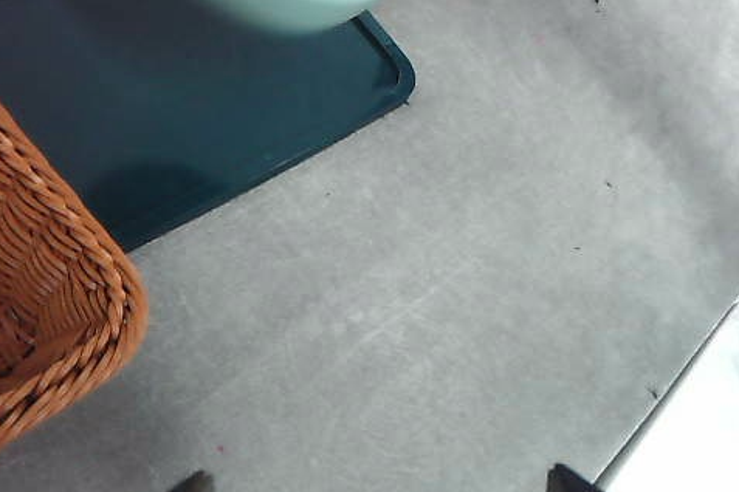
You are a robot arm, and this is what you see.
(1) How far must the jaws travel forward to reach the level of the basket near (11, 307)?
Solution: approximately 17.6 centimeters
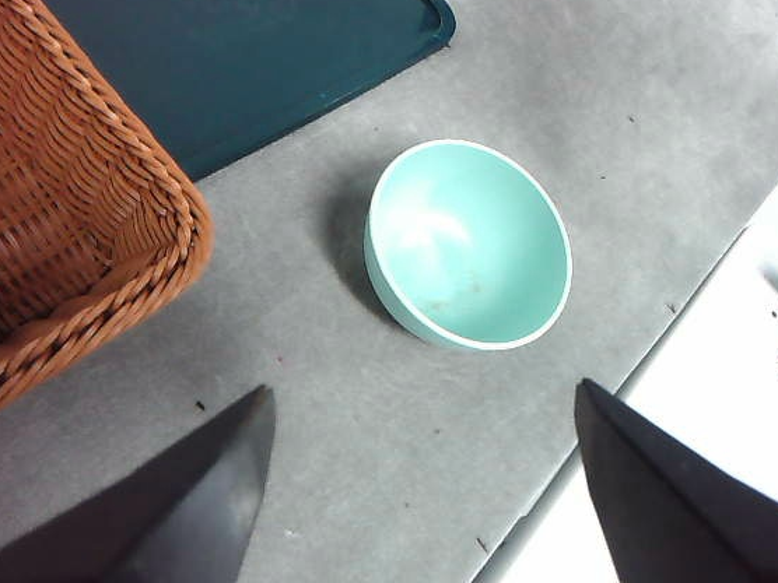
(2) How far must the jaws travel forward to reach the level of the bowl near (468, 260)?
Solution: approximately 26.1 centimeters
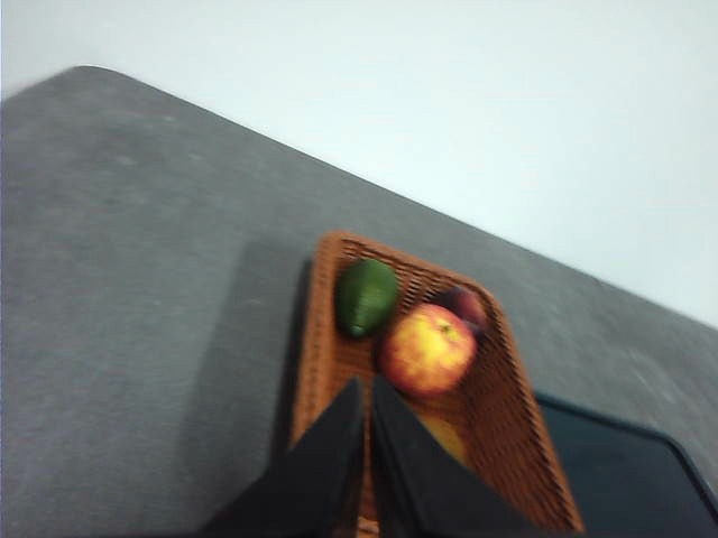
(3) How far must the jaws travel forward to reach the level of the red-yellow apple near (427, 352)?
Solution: approximately 23.2 centimeters
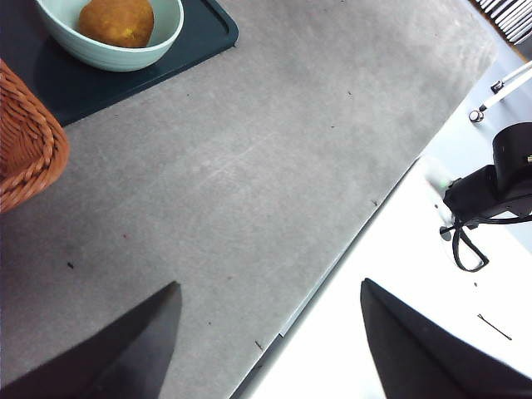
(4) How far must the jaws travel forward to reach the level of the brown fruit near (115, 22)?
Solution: approximately 24.8 centimeters
